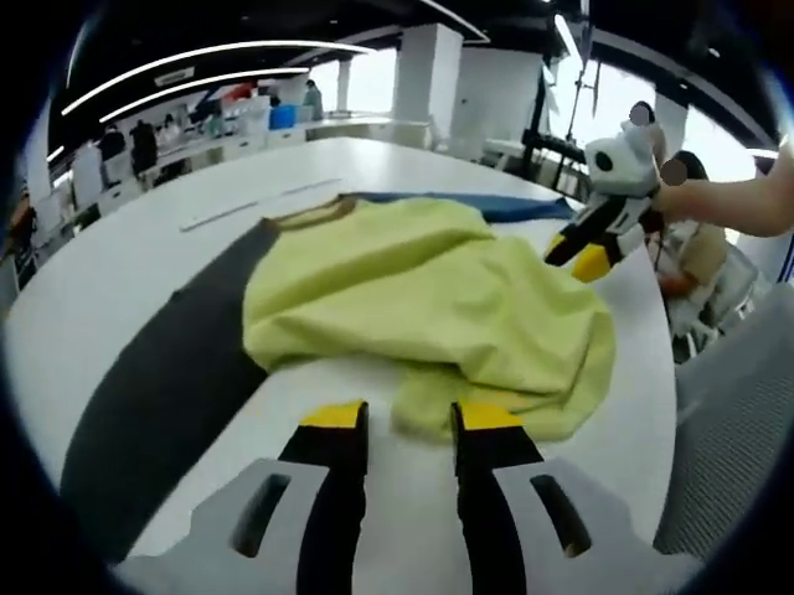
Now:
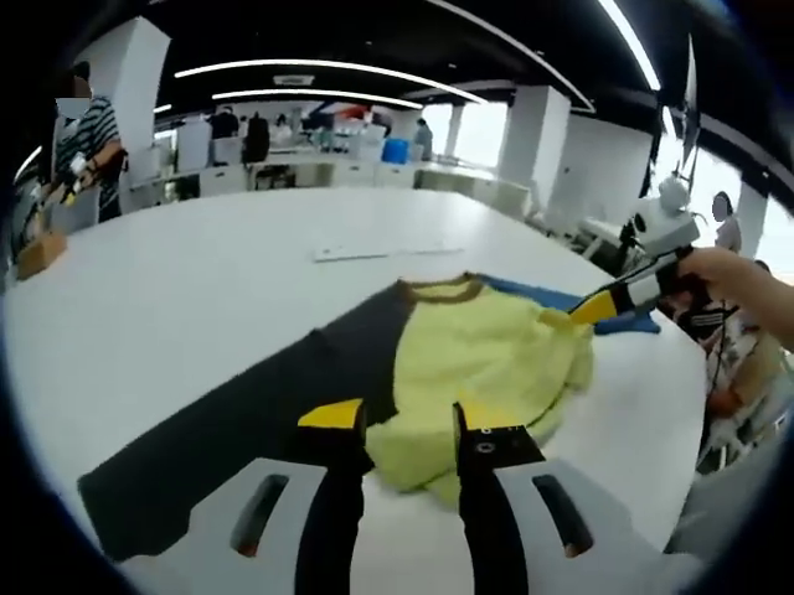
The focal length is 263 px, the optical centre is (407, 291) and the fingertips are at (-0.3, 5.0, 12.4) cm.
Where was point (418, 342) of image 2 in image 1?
[277, 266]
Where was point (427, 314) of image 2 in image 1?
[290, 240]
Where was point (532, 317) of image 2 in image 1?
[413, 214]
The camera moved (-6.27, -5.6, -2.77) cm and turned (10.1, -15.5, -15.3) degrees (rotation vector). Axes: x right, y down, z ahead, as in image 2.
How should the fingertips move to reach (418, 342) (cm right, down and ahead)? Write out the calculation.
Same point in image 1: (277, 266)
Lens distortion: too large to triangulate
Depth ≈ 26.8 cm
Right of the camera = (x - centre x) × depth / focal length = (418 - 407) × 26.8 / 263 = 1.1 cm
Down from the camera = (y - centre y) × depth / focal length = (342 - 291) × 26.8 / 263 = 5.2 cm
From the fingertips = (right, down, depth) - fingertips = (1.1, 5.2, 26.8) - (-0.3, 5.0, 12.4) = (1.4, 0.2, 14.4) cm
Would closing now pinch that exact spot? no
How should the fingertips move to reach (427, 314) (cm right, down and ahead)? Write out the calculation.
Same point in image 1: (290, 240)
Lens distortion: too large to triangulate
Depth ≈ 31.4 cm
Right of the camera = (x - centre x) × depth / focal length = (427 - 407) × 31.4 / 263 = 2.4 cm
Down from the camera = (y - centre y) × depth / focal length = (314 - 291) × 31.4 / 263 = 2.7 cm
From the fingertips = (right, down, depth) - fingertips = (2.4, 2.7, 31.4) - (-0.3, 5.0, 12.4) = (2.7, -2.3, 19.0) cm
Would closing now pinch that exact spot? no
